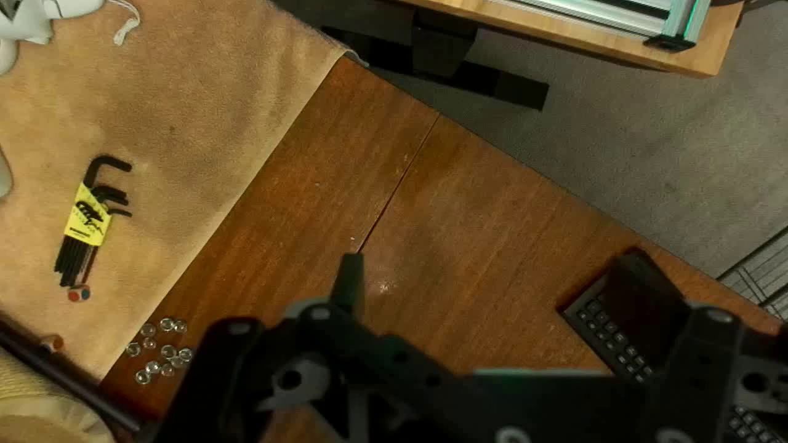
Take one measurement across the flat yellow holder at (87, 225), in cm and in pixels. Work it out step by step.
True size ~ 6.1 cm
Opposite edges: (81, 241), (96, 199)
Apparent size = sqrt((96 - 81)**2 + (241 - 199)**2) = 45 px
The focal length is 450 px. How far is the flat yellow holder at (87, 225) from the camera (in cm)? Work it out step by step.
Depth = focal length * true size / apparent size = 450 * 6.1 / 45 = 61.0 cm
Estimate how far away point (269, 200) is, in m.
0.610
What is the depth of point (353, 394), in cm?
9.7
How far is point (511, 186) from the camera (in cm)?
59.5
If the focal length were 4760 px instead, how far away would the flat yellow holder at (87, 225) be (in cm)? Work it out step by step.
Depth = focal length * true size / apparent size = 4760 * 6.1 / 45 = 645.2 cm
